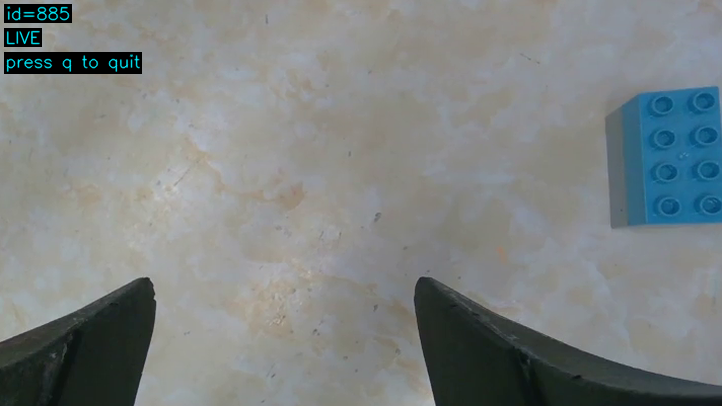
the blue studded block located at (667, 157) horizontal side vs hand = right
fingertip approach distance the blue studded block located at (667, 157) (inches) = 3.0
